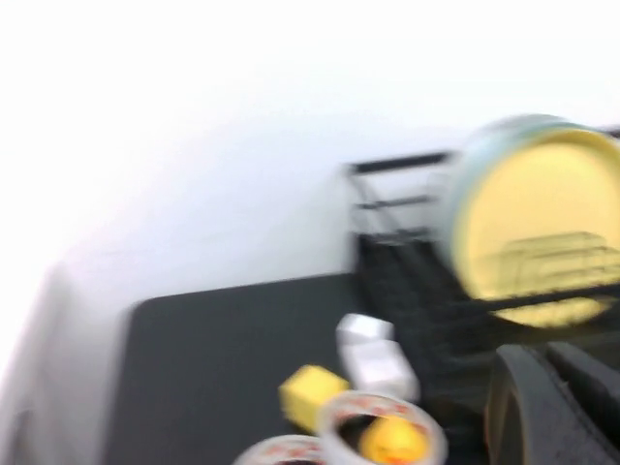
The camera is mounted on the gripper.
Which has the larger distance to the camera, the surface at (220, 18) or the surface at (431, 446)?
The surface at (220, 18)
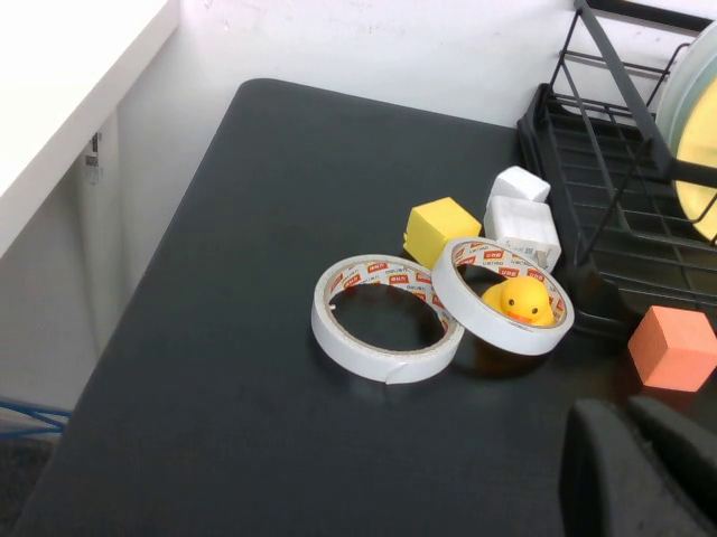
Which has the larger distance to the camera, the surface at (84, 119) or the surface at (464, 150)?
The surface at (464, 150)
